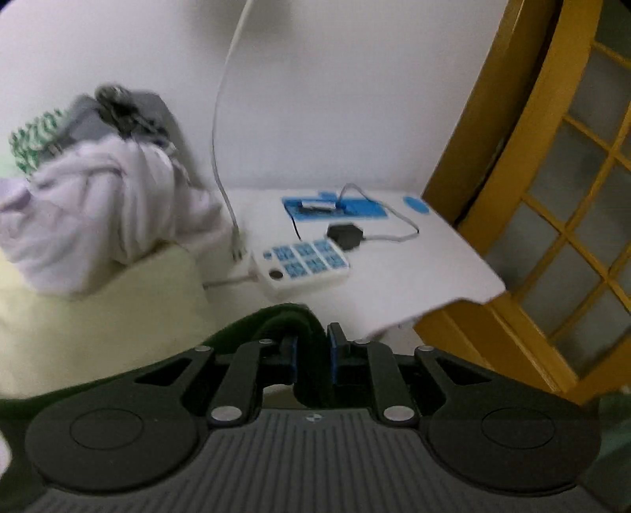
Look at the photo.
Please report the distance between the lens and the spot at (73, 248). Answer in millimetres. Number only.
166
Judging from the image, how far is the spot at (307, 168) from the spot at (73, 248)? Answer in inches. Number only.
22
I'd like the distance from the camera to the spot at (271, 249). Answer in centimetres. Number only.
44
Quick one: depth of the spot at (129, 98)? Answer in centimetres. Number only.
29
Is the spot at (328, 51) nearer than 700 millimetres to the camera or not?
Yes
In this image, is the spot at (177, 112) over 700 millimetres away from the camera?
No
